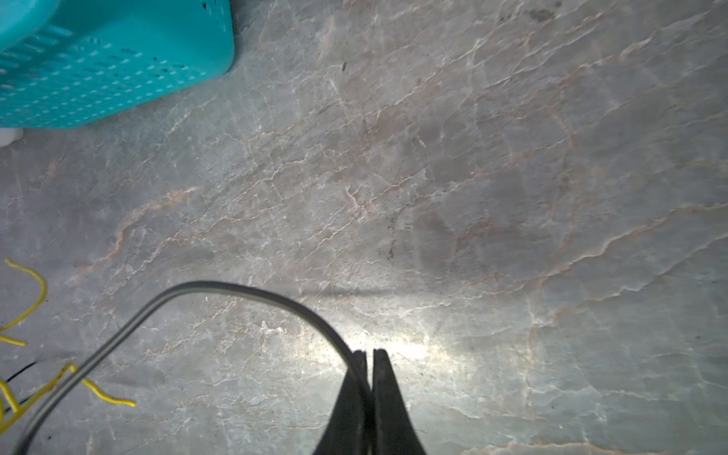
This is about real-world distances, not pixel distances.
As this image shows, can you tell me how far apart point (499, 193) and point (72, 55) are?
8.70 inches

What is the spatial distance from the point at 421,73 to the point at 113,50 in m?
0.157

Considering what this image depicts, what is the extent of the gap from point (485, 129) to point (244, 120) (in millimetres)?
161

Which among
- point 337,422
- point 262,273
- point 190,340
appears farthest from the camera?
point 190,340

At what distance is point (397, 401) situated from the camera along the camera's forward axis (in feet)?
0.224

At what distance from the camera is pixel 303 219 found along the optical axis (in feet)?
0.570

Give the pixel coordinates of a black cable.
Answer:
(243, 290)

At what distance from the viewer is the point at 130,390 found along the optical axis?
0.757 feet

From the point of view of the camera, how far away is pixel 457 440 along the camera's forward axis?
150 millimetres

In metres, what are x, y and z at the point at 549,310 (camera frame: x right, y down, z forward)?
(0.095, 0.045, 0.134)

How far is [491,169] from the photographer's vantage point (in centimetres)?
14.0

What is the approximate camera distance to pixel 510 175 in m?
0.137

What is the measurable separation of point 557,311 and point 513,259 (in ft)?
0.106

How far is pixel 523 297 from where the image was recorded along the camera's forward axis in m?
0.138

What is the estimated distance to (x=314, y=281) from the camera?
0.173m

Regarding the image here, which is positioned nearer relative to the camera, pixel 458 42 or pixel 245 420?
pixel 458 42

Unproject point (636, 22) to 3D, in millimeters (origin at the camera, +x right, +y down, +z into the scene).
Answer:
(127, -87, 120)

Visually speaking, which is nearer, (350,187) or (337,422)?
(337,422)
